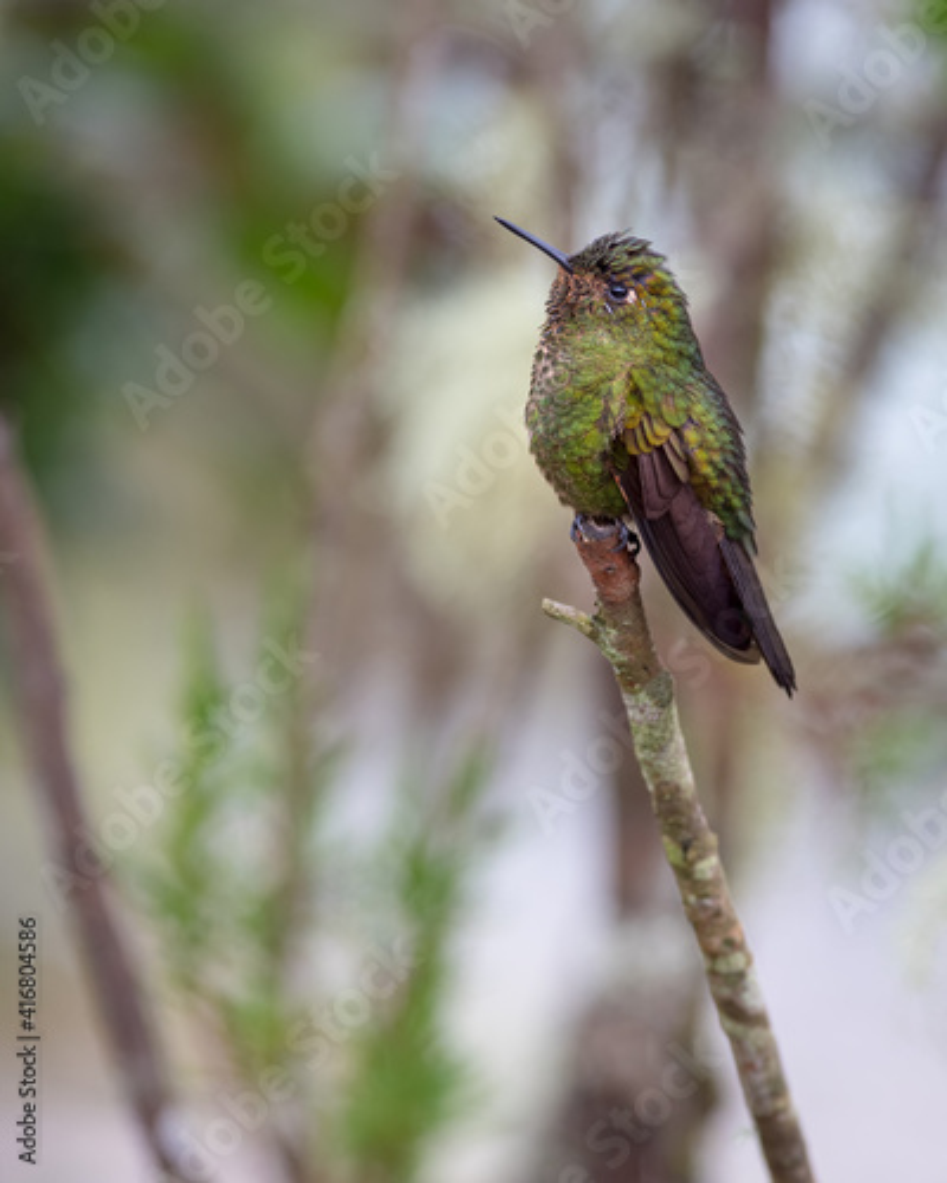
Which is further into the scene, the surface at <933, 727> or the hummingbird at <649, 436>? The surface at <933, 727>.
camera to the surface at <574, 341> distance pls 35.9 centimeters.
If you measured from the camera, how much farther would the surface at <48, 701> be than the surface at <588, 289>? 13.4 centimeters.
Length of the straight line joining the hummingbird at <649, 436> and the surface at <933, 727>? 19.9 centimeters.
